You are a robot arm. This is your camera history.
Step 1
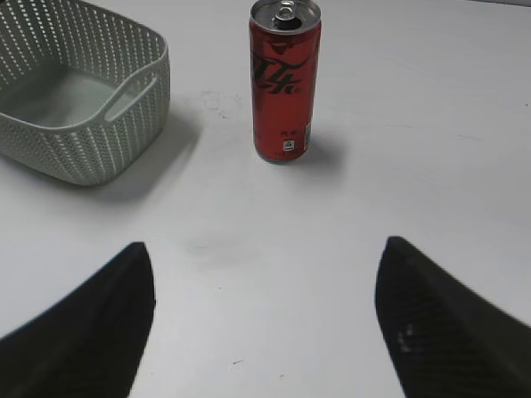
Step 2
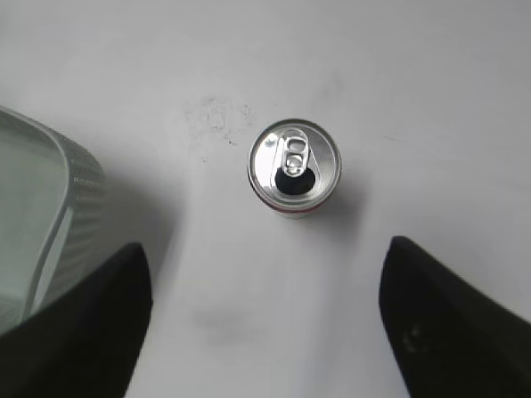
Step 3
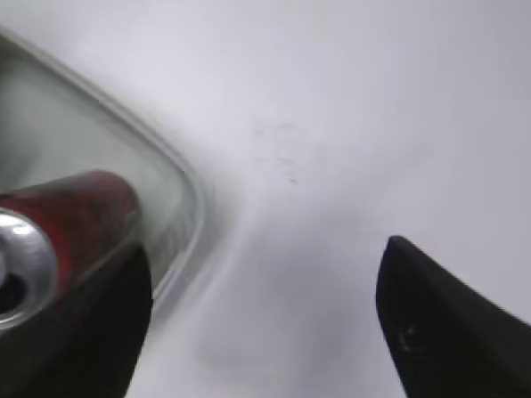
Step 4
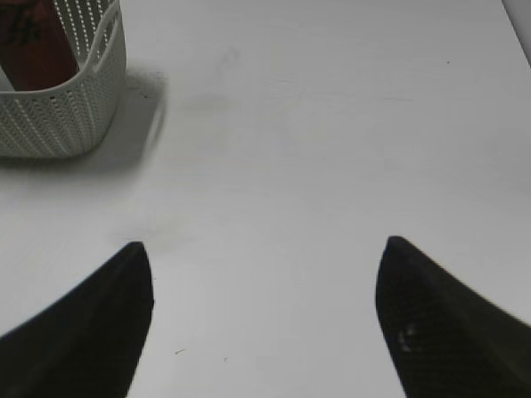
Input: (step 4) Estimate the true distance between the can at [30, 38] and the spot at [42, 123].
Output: 0.059 metres
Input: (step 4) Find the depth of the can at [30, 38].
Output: 0.307 metres
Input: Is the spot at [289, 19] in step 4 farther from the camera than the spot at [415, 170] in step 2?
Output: yes
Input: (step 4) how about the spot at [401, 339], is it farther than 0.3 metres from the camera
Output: no
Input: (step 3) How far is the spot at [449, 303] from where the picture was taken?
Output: 0.086 metres
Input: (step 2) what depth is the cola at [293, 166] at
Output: 0.250 metres
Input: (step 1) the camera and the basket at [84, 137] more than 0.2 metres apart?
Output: yes
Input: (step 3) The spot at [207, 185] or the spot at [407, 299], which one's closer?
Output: the spot at [407, 299]
